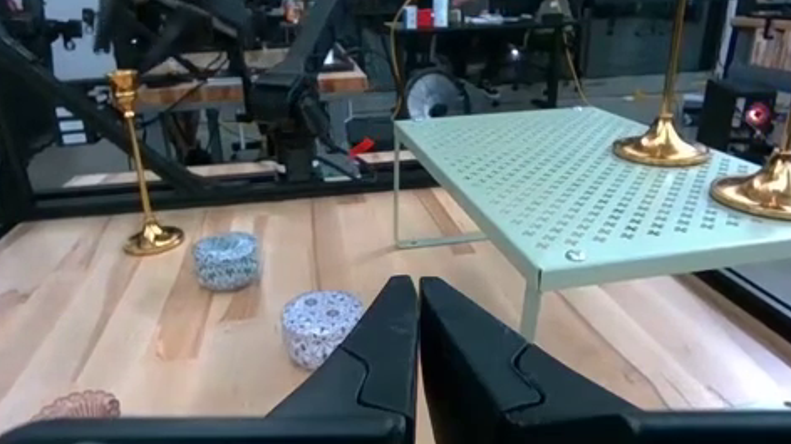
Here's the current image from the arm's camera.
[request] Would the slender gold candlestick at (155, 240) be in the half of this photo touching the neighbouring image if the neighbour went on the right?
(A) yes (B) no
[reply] (B)
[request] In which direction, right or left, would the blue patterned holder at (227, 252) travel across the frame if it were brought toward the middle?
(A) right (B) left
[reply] (A)
